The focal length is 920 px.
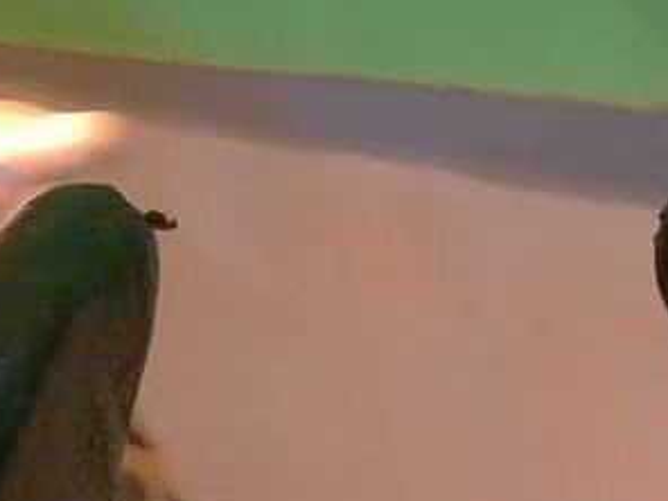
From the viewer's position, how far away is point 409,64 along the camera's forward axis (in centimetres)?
27.4

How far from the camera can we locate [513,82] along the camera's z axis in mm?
263

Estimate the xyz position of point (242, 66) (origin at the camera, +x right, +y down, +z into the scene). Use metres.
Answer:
(-0.031, -0.062, 0.305)

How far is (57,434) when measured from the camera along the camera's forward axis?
70mm

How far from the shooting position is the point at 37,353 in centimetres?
6.9

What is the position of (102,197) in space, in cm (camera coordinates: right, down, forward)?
(-2.5, -0.6, 9.8)

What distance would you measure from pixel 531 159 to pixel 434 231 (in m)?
0.055

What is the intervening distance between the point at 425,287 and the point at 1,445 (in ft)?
1.002

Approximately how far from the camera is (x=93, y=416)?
78mm

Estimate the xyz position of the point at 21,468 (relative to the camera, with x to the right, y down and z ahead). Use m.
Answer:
(-0.021, 0.015, 0.064)

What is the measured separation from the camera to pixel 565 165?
292 millimetres

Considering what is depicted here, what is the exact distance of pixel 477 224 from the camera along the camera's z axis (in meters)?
0.326

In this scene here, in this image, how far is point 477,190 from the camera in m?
0.315

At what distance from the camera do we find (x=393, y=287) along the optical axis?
1.217 feet
